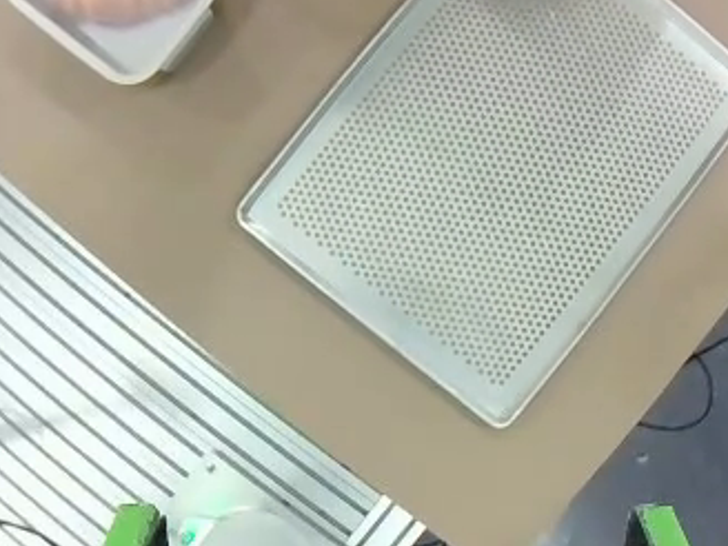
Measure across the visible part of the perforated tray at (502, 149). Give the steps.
Actual span ≈ 30.8 cm
Edge pixels: (369, 44), (639, 260)
Apparent span = sqrt((639 - 369)^2 + (260 - 44)^2) = 346 px
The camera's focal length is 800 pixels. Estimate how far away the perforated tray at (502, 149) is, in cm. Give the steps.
Depth = focal length * actual span / apparent span = 800 * 30.8 / 346 = 71.2 cm
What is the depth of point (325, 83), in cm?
69.7
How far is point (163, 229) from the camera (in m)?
0.70
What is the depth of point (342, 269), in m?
0.70
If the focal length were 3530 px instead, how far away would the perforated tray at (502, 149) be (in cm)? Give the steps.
Depth = focal length * actual span / apparent span = 3530 * 30.8 / 346 = 314.2 cm
